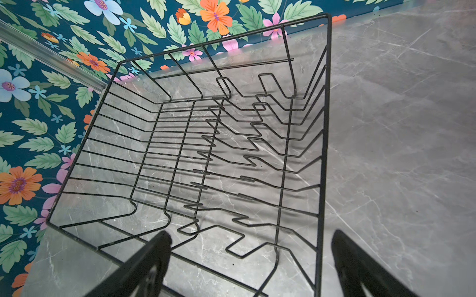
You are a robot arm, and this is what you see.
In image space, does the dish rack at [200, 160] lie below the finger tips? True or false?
False.
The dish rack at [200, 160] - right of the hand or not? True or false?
false
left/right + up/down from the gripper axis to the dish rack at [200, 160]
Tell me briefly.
Go 3.9 in left and 4.1 in down.
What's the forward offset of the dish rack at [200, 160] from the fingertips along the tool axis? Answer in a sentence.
Along the gripper's pointing direction, the dish rack at [200, 160] lies ahead of the fingertips by 9.5 in.
